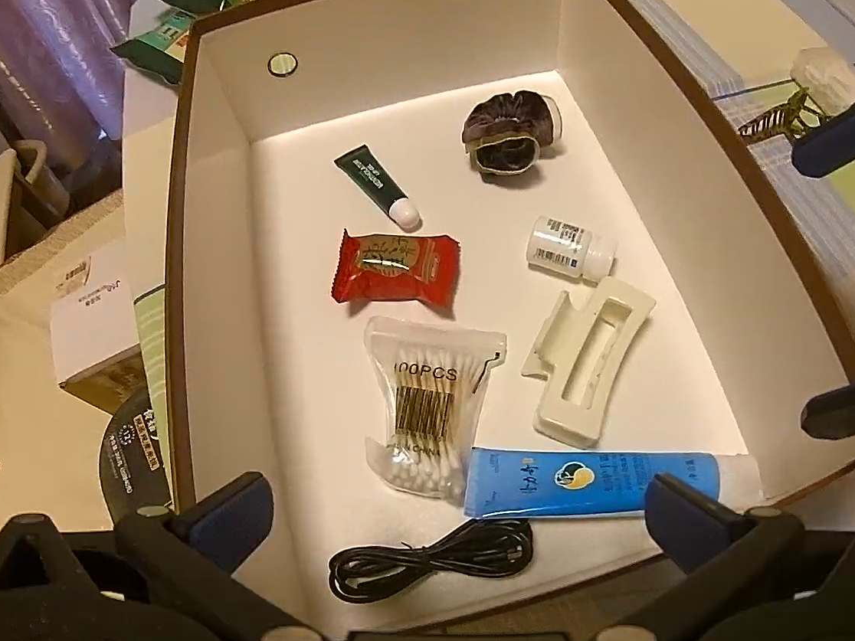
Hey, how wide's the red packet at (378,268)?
4 cm
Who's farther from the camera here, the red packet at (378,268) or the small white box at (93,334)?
The small white box
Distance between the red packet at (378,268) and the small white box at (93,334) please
31 cm
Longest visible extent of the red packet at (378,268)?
7 cm
